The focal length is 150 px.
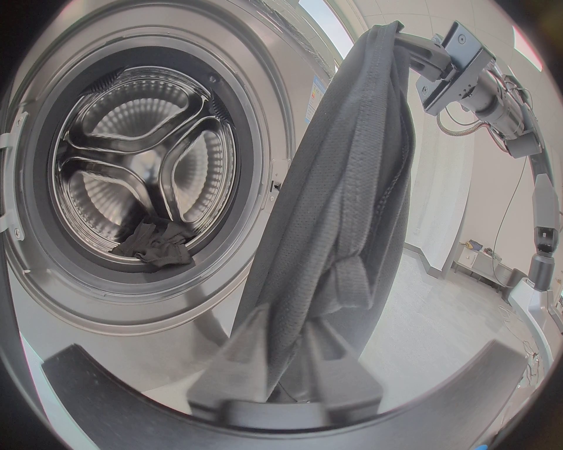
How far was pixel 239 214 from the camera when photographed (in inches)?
9.35

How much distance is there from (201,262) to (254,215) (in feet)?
0.37

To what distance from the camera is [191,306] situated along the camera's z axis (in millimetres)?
214

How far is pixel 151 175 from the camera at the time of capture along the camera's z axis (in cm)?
31.0

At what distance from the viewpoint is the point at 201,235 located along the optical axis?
0.27 metres

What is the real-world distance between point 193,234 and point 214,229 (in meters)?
0.06

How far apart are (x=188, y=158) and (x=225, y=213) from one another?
0.27 metres

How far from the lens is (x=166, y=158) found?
0.32 m

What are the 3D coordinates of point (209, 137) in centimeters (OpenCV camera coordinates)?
(-22.3, -27.1, 40.9)

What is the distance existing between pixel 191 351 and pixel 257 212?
1.047 feet

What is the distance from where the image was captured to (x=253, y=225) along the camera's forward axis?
10.29 inches

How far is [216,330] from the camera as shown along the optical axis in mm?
265

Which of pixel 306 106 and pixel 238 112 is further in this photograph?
pixel 306 106

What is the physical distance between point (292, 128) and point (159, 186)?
1.192 ft

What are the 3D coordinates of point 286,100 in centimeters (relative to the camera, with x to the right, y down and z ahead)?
(0.9, -20.5, 20.8)

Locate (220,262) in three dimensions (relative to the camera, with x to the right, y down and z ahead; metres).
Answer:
(-0.097, 0.062, 0.234)

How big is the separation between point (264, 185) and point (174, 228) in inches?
7.97

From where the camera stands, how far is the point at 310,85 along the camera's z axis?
0.23 meters

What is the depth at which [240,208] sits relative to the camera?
241 millimetres

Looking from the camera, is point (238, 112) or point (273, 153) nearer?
point (238, 112)

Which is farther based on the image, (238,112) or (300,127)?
(300,127)
